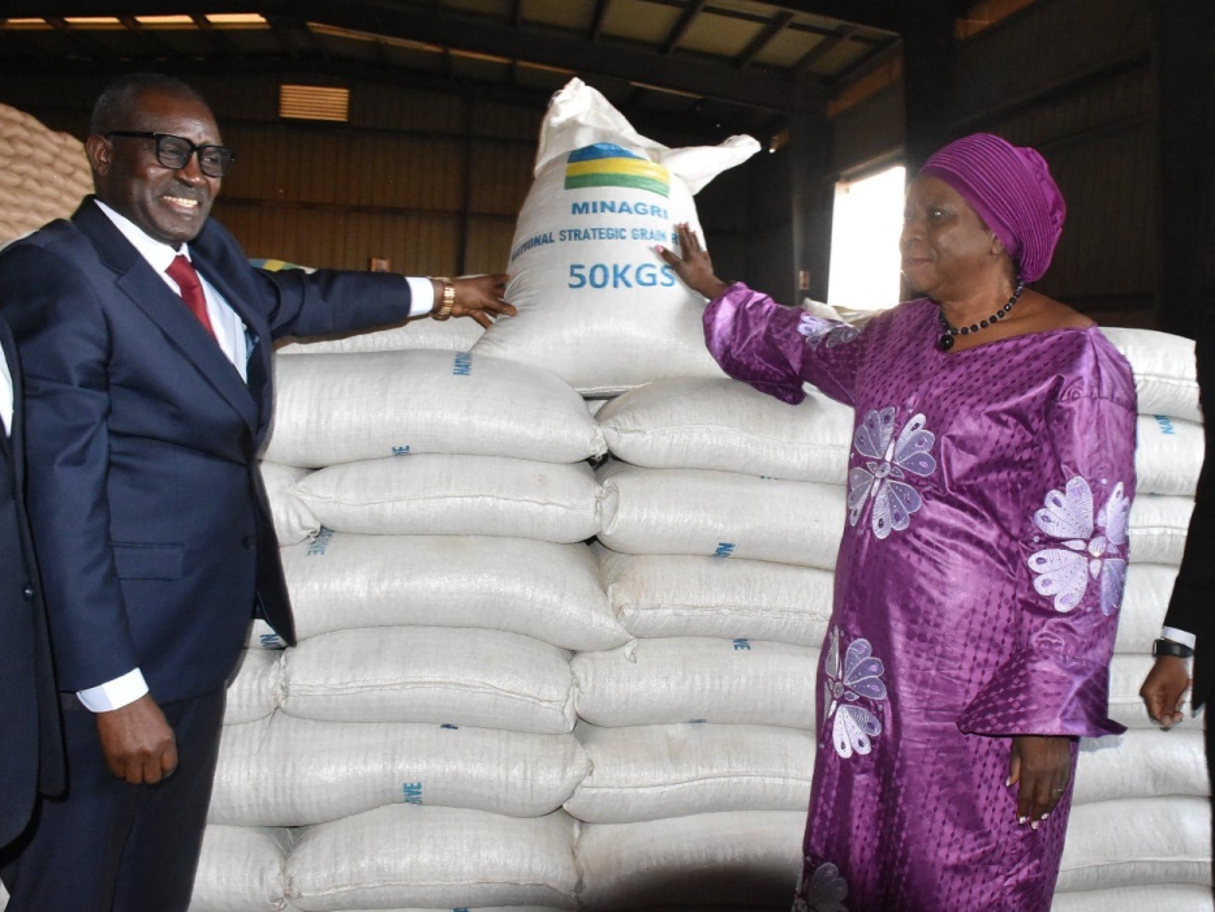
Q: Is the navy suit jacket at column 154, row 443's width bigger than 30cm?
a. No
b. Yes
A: b. Yes
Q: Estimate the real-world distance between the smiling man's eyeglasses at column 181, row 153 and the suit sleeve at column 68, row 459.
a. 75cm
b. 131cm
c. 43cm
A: c. 43cm
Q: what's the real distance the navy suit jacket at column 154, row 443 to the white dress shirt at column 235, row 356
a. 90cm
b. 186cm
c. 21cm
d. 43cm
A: c. 21cm
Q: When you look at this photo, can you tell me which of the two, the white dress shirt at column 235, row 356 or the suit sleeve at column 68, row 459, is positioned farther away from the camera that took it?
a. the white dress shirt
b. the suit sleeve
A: a. the white dress shirt
